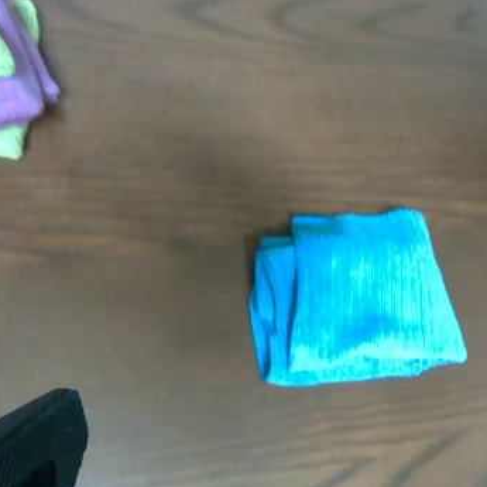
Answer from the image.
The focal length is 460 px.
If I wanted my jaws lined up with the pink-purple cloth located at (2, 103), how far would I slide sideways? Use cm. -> 19.0cm to the left
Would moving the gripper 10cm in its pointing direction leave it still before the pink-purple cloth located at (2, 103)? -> Yes
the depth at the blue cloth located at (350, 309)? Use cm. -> 34.0cm
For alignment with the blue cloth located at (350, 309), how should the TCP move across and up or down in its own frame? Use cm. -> 4.5cm to the right / 11.6cm down
